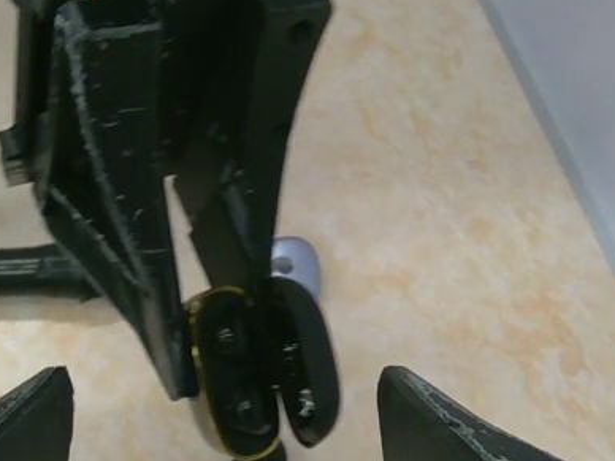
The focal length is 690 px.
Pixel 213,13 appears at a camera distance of 182 mm.
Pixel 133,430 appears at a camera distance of 477 mm.
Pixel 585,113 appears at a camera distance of 719 mm.
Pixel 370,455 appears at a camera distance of 512 mm.
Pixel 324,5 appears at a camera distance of 181 mm.
